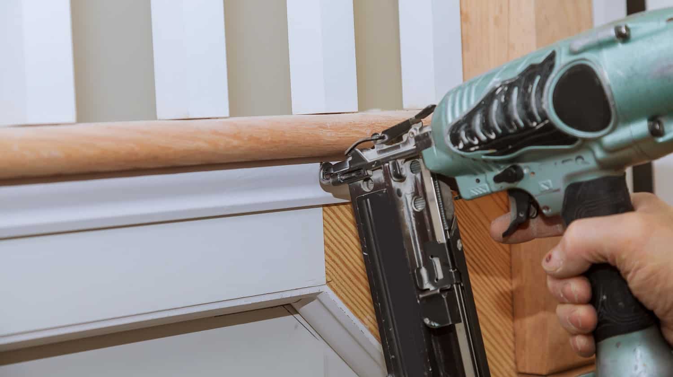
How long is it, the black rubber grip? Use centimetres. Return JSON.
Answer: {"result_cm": 10.7}
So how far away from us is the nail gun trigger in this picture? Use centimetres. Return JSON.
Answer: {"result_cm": 53.9}
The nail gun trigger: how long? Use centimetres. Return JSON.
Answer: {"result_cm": 3.5}
